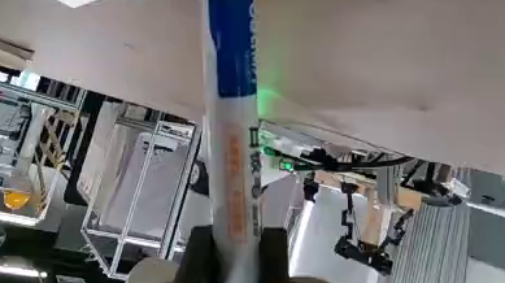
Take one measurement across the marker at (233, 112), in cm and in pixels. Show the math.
Real span ~ 1.3 cm
Opposite edges: (205, 113), (257, 112)
Span in pixels = sqrt((257 - 205)**2 + (113 - 112)**2) = 52 px
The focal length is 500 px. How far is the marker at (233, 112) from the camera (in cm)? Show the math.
Depth = focal length * real span / span in pixels = 500 * 1.3 / 52 = 12.5 cm
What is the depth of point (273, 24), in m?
0.280
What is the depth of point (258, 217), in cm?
13.6
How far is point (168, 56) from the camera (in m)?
0.475
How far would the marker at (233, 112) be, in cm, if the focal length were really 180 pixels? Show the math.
Depth = focal length * real span / span in pixels = 180 * 1.3 / 52 = 4.5 cm
